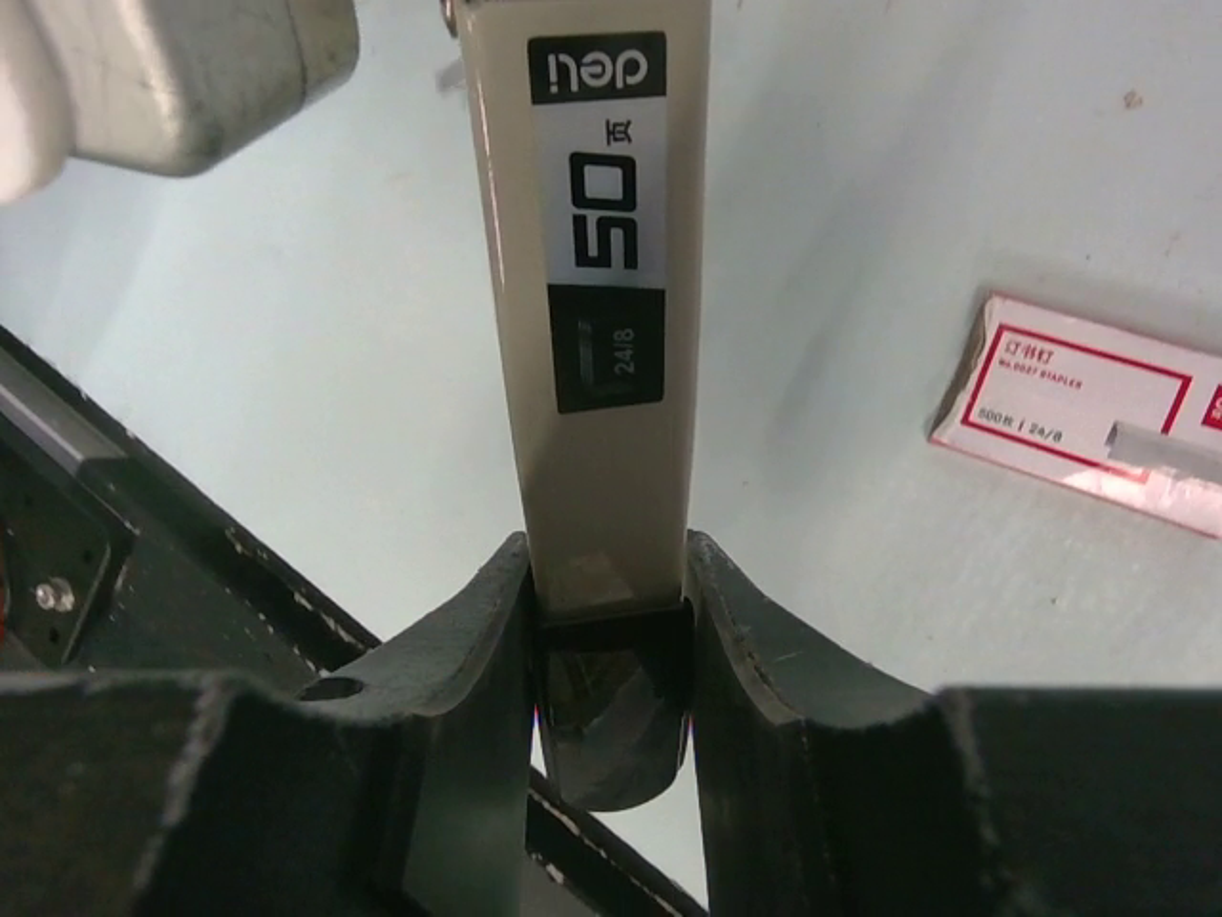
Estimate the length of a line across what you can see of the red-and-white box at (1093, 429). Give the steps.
Actual size ≈ 4.0 cm
Opposite edges: (1074, 489), (1127, 331)
Apparent size = √((1127 - 1074)² + (489 - 331)²) = 167 px
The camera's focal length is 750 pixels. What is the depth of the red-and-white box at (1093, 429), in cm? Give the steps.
Distance from the camera = focal length · actual size / apparent size = 750 · 4.0 / 167 = 18.0 cm
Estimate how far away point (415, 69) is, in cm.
24.5
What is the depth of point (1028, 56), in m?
0.182
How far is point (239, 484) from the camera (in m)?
0.279
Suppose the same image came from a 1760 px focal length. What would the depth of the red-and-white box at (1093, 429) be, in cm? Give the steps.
Distance from the camera = focal length · actual size / apparent size = 1760 · 4.0 / 167 = 42.2 cm
